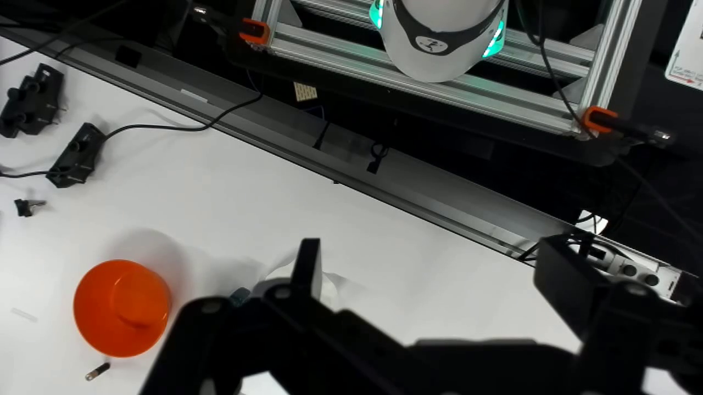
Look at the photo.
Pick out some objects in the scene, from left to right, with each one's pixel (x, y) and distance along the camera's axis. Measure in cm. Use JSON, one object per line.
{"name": "orange bowl", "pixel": [121, 308], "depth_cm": 78.4}
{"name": "orange clamp", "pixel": [251, 31], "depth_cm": 51.6}
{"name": "aluminum frame", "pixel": [600, 68], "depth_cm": 45.8}
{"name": "white power strip", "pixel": [663, 280], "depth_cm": 75.4}

